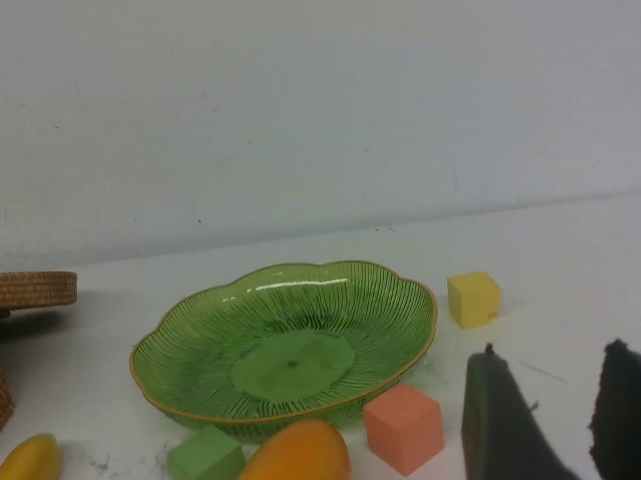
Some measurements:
Q1. The point at (153, 201) further away than the point at (573, 331)? True or false?
A1. True.

Q2. In this picture, how far from the camera is the point at (161, 255)? A rough figure will do. Reply in plain English.
A2. Maybe 83 cm.

Q3. Please compare the point at (225, 177) and the point at (492, 283) and say which is nearer to the camera. Reply in plain English.
A3. That would be the point at (492, 283).

Q4. Not the pixel distance, the real one: how far is the point at (455, 265) from the point at (161, 255)? A rough figure will do. Reply in plain English.
A4. About 40 cm, straight-line.

Q5. What is the depth value of the point at (455, 265)? A rough figure will do. Reply in plain English.
A5. I'd say 65 cm.

Q6. Compute the depth of the point at (584, 139) in camera coordinates. A rough figure will do. Reply in plain English.
A6. The camera is 75 cm from the point at (584, 139).

